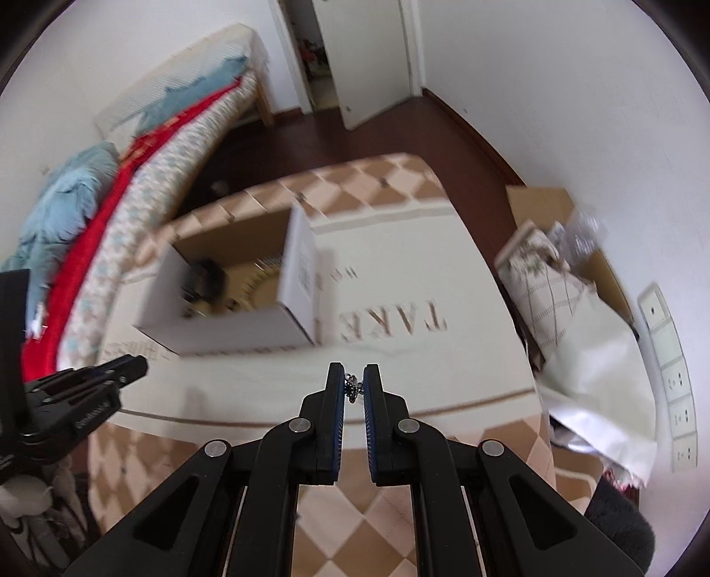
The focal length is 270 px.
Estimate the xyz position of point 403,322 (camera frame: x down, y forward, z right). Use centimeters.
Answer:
(1.9, 24.8, 4.6)

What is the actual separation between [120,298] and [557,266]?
92.6 cm

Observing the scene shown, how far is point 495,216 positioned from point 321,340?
93.2 cm

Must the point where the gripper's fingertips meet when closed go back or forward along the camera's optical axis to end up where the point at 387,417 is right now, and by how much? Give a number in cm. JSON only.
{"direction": "back", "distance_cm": 5.0}

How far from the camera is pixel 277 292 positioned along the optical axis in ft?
0.950

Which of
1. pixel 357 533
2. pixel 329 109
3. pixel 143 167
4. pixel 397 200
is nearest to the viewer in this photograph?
pixel 357 533

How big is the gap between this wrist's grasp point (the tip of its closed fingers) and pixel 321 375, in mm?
114

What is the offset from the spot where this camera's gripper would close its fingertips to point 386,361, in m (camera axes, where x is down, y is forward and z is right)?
(0.015, 0.103, 0.027)

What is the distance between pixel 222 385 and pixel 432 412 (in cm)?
20.1

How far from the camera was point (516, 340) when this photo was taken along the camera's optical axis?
0.219m

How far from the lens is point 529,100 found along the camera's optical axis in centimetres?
60.1

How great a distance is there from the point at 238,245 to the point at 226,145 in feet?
6.640

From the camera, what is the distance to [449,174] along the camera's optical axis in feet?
3.481

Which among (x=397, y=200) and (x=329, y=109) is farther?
(x=329, y=109)

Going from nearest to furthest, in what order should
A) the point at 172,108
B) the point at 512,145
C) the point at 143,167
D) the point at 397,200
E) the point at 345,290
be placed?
the point at 345,290 < the point at 397,200 < the point at 143,167 < the point at 512,145 < the point at 172,108

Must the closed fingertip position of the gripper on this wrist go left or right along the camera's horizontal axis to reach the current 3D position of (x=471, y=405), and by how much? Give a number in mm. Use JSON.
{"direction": "right", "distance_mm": 96}

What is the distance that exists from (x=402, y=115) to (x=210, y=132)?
1221mm

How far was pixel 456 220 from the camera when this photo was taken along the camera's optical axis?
0.999 feet

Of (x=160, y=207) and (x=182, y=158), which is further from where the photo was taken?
(x=182, y=158)

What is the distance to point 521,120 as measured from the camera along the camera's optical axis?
27.72 inches

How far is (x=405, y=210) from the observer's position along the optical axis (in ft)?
1.068

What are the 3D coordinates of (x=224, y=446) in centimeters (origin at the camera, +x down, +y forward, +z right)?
(3.9, 6.0, -3.5)

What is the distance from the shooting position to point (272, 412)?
0.733ft

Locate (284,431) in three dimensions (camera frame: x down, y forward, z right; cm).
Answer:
(3.7, 7.0, -2.0)

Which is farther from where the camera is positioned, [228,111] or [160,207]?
[228,111]

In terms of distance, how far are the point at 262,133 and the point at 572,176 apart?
195.4 cm

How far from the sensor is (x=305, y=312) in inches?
9.41
